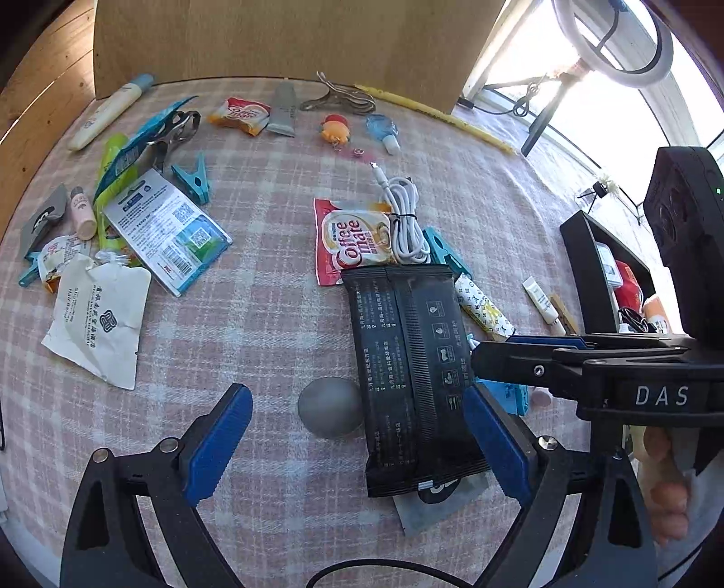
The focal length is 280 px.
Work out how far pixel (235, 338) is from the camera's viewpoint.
14.9 cm
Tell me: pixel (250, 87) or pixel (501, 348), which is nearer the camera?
pixel (501, 348)
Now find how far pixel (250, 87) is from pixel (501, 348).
35.4 cm
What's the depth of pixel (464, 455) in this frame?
13.4 cm
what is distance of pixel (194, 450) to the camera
6.2 cm
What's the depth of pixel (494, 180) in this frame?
27.5 cm
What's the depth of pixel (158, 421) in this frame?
12.0 cm
